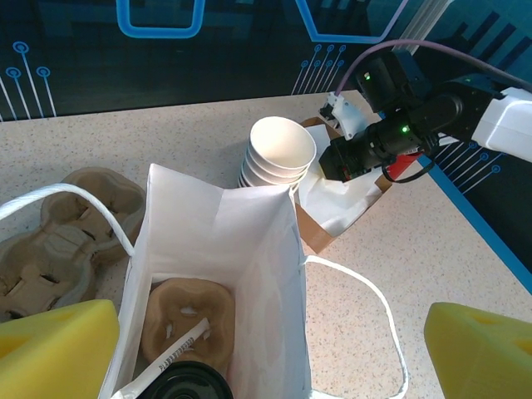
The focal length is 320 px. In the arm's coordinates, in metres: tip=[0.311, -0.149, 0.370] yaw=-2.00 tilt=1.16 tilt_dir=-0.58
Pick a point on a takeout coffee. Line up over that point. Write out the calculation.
Takeout coffee: pixel (184, 384)
Spot straight below the gripper: below the picture
Gap right in the picture ≈ 0.000 m
Gap up in the picture ≈ 0.013 m
Picture right, in the arm's axes = (cos(yaw), sin(yaw)) = (cos(-2.00), sin(-2.00)) = (-0.416, -0.909)
Picture up, in the arm's axes = (-sin(yaw), cos(yaw)) = (0.909, -0.416)
Move = gap right × picture right + gap up × picture up = 0.000 × (-0.416, -0.909) + 0.013 × (0.909, -0.416) = (0.012, -0.005) m
Goal = tip + move = (0.311, -0.149) + (0.012, -0.005) = (0.323, -0.154) m
Distance to move = √(0.012² + (-0.005)²) = 0.013 m
Lined up before the move (within 0.02 m)? 0.013 < 0.02, so yes
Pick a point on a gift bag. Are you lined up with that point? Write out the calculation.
Gift bag: pixel (233, 249)
Spot straight below the gripper: below the picture
Gap right in the picture ≈ 0.025 m
Gap up in the picture ≈ 0.129 m
Picture right, in the arm's axes = (cos(yaw), sin(yaw)) = (cos(-2.00), sin(-2.00)) = (-0.416, -0.909)
Picture up, in the arm's axes = (-sin(yaw), cos(yaw)) = (0.909, -0.416)
Move = gap right × picture right + gap up × picture up = 0.025 × (-0.416, -0.909) + 0.129 × (0.909, -0.416) = (0.107, -0.076) m
Goal = tip + move = (0.311, -0.149) + (0.107, -0.076) = (0.418, -0.225) m
Distance to move = √(0.107² + (-0.076)²) = 0.131 m
Lined up (within 0.02 m)? 0.131 ≥ 0.02, so no
